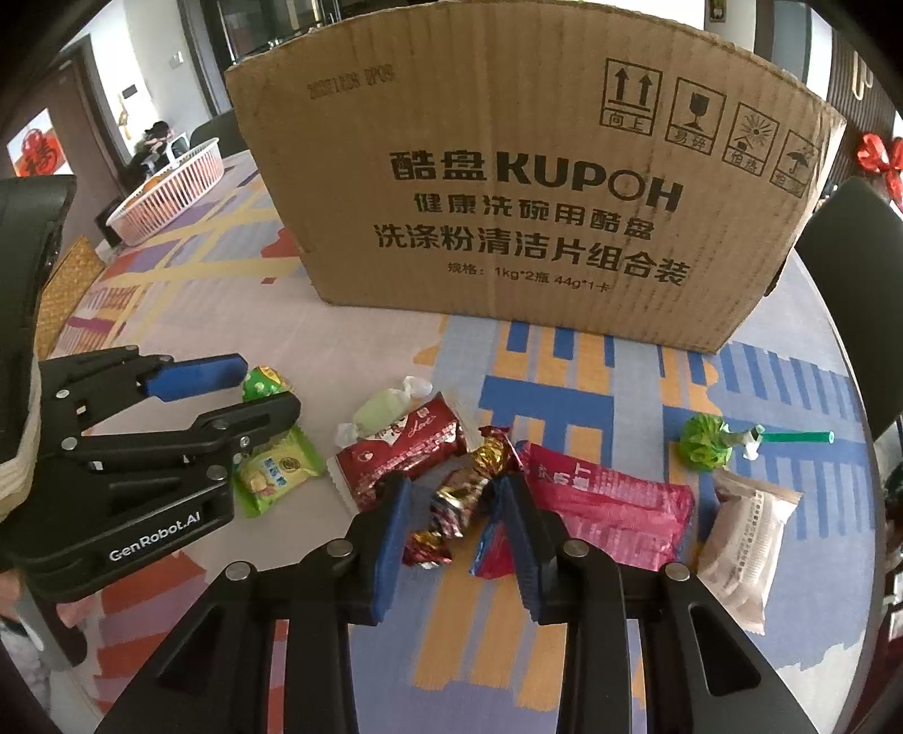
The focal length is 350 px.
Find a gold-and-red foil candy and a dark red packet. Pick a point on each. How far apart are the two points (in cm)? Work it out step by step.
Gold-and-red foil candy: at (461, 498), depth ≈ 11.1 cm
Dark red packet: at (406, 453), depth ≈ 12.5 cm
Difference in the image plane ≈ 2.4 cm
Depth difference = 12.5 - 11.1 = 1.4 cm
Straight-line distance = sqrt(difference in the image plane^2 + depth difference^2) = sqrt(2.4^2 + 1.4^2) = 2.8 cm
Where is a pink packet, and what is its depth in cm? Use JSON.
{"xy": [614, 508], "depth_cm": 10.8}
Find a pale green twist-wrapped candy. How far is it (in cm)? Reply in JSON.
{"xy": [377, 408], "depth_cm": 15.2}
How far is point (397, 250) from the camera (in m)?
0.144
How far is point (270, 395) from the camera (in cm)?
13.9
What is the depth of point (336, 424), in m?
0.154
